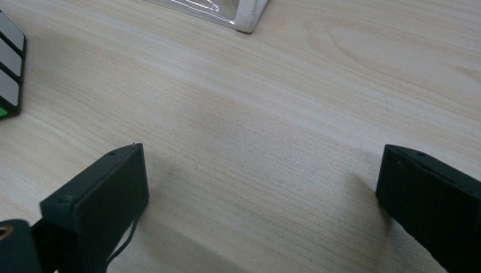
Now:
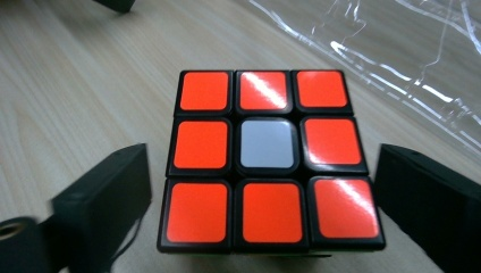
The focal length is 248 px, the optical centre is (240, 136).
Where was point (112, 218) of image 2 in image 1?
on the gripper
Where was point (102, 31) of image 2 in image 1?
out of view
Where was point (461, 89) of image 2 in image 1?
out of view
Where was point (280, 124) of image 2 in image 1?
out of view
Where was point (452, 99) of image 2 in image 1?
out of view
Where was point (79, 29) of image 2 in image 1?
out of view
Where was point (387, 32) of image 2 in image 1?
out of view
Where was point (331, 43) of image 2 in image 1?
out of view
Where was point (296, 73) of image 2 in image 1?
out of view
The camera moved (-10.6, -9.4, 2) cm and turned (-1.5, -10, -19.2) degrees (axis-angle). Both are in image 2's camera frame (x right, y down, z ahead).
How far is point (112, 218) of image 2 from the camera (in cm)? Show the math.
Same point in image 1: it moves with the camera, so can't triangulate
Depth: about 6.5 cm
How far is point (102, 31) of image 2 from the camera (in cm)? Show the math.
Same point in image 1: out of view, so can't triangulate
Depth: about 17.2 cm
